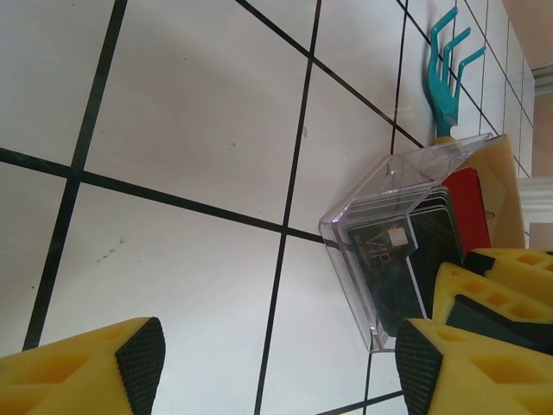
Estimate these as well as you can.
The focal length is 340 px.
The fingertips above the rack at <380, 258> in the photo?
no

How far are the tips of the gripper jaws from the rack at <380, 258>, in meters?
0.121 meters

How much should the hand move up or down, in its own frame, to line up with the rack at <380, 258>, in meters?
down 0.042 meters

